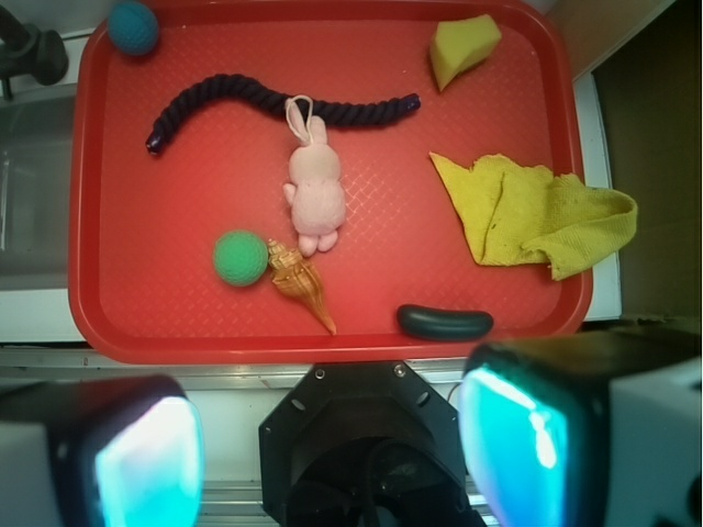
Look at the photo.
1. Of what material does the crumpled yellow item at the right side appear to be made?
Woven or knitted fabric
2. dist the surface at 371,26 to the surface at 54,316? A rough figure will do. Write numbers in words.
Three hundred fifty-one millimetres.
3. Estimate the distance that separates the tray seen at 133,296 and the surface at 222,357. A rough figure will do. Write numbers in words.
Eighty-five millimetres.
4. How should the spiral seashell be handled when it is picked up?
It should be grasped gently around its wider body, as its narrow tip could chip.
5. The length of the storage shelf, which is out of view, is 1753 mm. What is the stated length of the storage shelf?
1753 mm
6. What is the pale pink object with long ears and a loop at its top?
It is a small plush rabbit.
7. Distance, the surface at 84,219 to the surface at 291,271? A rough figure will do. Write numbers in words.
One hundred sixty-five millimetres.
